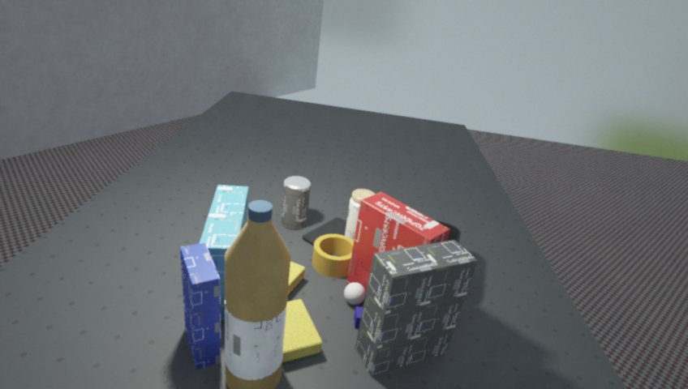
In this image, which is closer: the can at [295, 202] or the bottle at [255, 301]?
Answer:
The bottle
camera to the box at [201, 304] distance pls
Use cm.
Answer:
60.6 cm
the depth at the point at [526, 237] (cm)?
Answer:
117.0 cm
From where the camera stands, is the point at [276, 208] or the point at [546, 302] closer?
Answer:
The point at [546, 302]
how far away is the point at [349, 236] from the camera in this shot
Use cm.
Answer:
98.7 cm
